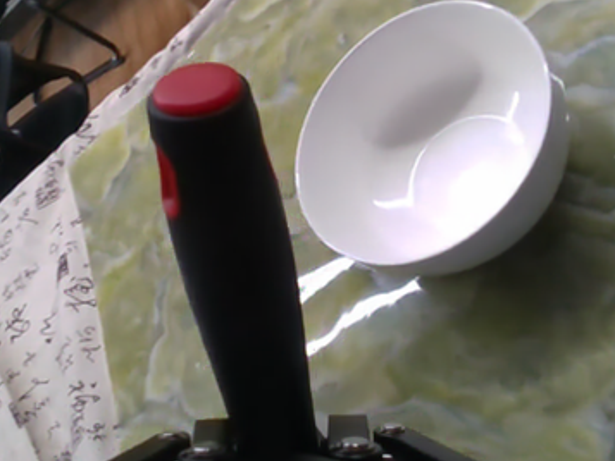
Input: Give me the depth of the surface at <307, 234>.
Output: 612 mm
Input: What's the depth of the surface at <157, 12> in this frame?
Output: 2550 mm
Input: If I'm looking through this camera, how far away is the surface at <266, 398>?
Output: 140 mm
